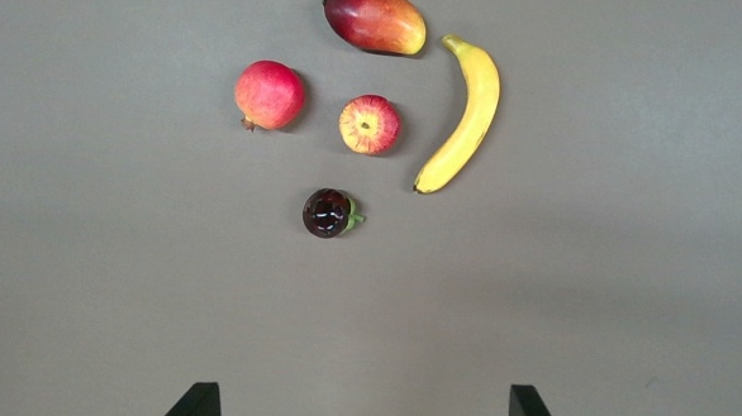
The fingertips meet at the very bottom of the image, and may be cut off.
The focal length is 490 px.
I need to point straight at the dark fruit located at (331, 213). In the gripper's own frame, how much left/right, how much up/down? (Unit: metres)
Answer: left: 0.069, then up: 0.039
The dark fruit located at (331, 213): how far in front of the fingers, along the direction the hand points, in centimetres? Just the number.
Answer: 43.9
